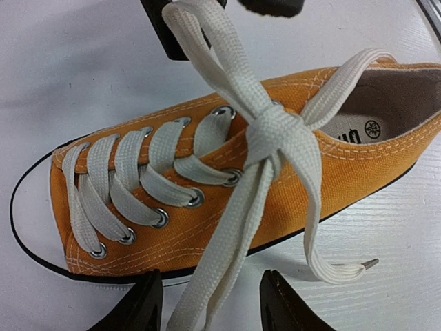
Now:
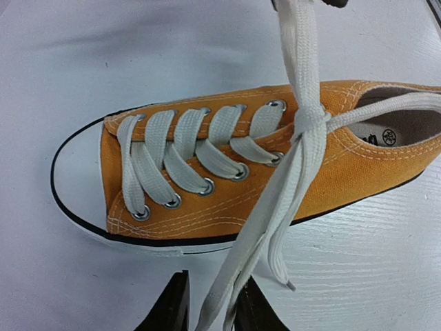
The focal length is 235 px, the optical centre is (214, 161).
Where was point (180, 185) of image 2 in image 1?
[130, 219]
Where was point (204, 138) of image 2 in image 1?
[146, 164]
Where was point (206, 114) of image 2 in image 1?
[147, 134]
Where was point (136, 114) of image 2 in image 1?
[80, 143]
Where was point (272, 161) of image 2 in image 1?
[229, 180]
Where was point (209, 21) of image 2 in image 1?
hidden
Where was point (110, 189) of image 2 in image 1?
[64, 228]
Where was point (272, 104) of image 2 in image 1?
[219, 112]
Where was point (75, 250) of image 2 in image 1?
[52, 288]
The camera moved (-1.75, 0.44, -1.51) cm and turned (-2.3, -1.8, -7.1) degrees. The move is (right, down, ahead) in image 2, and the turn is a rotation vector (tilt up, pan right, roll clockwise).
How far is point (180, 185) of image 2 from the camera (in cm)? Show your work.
In image 1: (130, 219)
Lens distortion: too large to triangulate
Estimated depth ≈ 10.2 cm
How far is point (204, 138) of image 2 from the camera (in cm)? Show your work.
In image 1: (146, 164)
Lens distortion: small
Without the rotation = (146, 164) rotated by (2.3, 1.8, 7.1) degrees = (155, 147)
Disparity in x = 155 − 204 = -49 px
Pixels from centre = 155 − 214 = -59 px
Depth = (focal length × move right − pixels from centre × move ahead) ÷ disparity = (235 × (-1.75) − (-59) × (-1.51)) ÷ (-49) = (-411.25 − 89.09) ÷ (-49) = -500.34 ÷ (-49) = 10.2 cm
